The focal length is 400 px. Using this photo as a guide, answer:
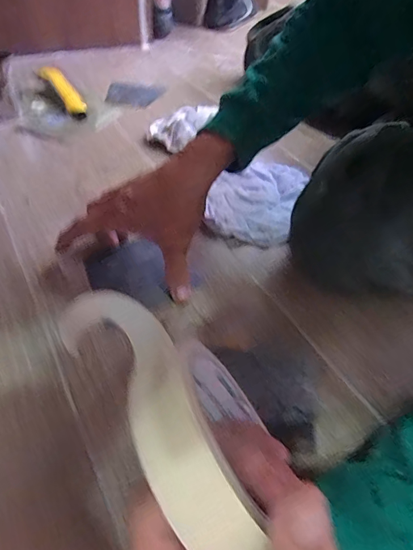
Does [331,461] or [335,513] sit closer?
[335,513]

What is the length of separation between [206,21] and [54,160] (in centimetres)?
75.0

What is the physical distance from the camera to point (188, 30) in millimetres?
1029

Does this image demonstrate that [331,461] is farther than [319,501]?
Yes

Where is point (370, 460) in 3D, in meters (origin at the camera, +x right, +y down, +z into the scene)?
(0.101, 0.115, 0.248)

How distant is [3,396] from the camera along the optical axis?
1.036ft

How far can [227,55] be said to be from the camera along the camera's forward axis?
3.013 ft

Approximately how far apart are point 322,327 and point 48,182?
15.59 inches

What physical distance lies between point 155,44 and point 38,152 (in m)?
0.533

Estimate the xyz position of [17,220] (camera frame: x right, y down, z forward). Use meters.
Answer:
(-0.222, -0.064, 0.472)

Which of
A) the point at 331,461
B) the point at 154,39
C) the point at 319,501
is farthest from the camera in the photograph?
the point at 154,39

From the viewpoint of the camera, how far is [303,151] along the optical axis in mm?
618

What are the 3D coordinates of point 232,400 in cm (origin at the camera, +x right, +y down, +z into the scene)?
(1.4, 6.7, 21.6)

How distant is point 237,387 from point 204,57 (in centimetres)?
88.8

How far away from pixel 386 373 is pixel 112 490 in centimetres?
23.8

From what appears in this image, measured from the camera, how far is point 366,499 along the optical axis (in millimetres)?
222

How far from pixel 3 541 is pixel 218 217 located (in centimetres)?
35.3

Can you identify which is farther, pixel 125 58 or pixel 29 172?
pixel 125 58

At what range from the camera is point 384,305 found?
379 mm

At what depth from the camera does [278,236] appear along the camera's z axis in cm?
46.0

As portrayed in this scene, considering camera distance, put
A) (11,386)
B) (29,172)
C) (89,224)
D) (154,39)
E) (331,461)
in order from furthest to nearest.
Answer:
(154,39)
(29,172)
(89,224)
(11,386)
(331,461)

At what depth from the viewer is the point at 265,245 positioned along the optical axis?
456 millimetres

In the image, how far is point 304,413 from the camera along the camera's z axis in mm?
299
